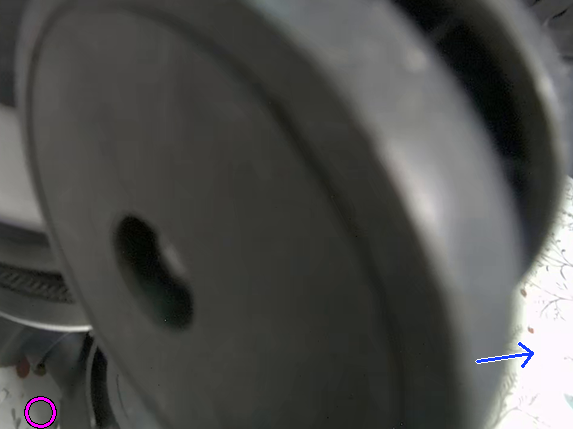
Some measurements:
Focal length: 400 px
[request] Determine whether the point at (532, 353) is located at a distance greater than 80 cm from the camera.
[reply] no
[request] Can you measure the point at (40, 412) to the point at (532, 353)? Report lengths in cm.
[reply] 34.0
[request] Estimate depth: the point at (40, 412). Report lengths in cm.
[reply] 15.9
